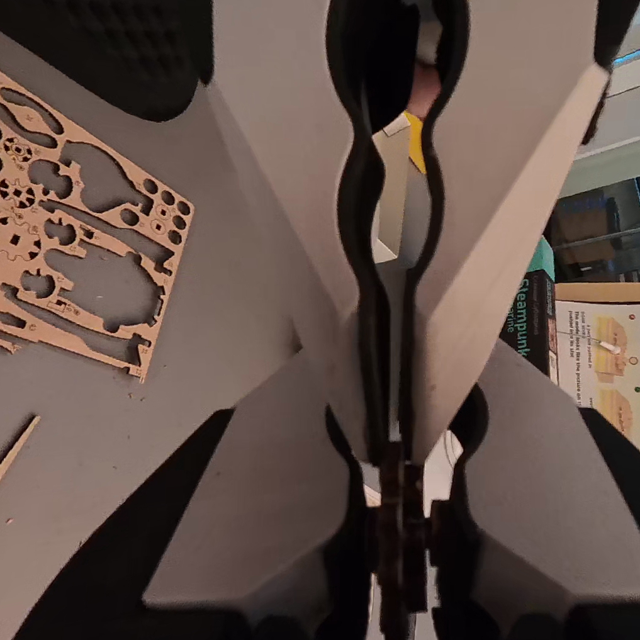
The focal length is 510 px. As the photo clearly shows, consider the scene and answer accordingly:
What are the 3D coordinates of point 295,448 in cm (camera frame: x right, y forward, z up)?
(-0.3, 8.7, -2.2)

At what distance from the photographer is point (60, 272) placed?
0.32 metres

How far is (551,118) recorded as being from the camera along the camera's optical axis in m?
0.07

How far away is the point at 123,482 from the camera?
1.043ft

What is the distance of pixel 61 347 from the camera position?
0.30 metres

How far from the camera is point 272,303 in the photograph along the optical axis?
1.421 ft

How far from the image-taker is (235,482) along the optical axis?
8.2 centimetres

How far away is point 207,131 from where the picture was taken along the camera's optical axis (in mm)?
414

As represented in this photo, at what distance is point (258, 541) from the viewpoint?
0.07 m

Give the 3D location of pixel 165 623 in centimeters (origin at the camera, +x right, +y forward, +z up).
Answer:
(-1.8, 6.4, -3.7)

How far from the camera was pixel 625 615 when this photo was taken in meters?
0.05

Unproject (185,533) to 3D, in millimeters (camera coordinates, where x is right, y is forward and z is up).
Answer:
(-18, 74, -31)
